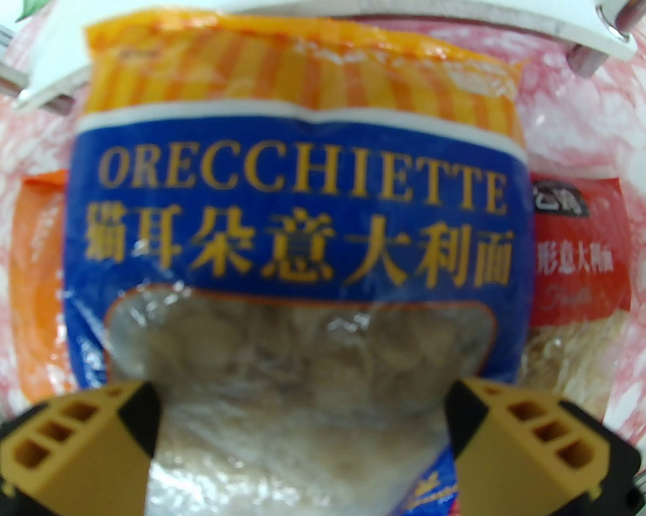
The spot at (346, 29) — depth (inches)? Answer: 3.8
As seen in the photo, which lies farther from the camera: the spot at (522, 77) or the spot at (506, 93)? Answer: spot at (522, 77)
What is the distance between the camera and the blue orecchiette bag at pixel (302, 226) (inches)? Answer: 3.4
Compute the depth of the spot at (296, 82) in camera coordinates. I need it in inches. Answer: 3.5
Where along the depth axis is the spot at (249, 359), counting from the camera (inches)? Answer: 3.4
what is distance of the spot at (297, 172) to the camera
I need it in inches. Answer: 3.4
From where this photo was taken, how far away is the spot at (181, 125) (inches)? Answer: 3.3
